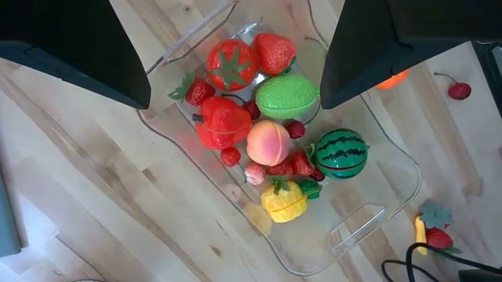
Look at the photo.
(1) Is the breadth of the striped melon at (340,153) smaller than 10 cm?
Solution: yes
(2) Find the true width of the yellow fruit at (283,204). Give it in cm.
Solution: Around 5.0 cm across.
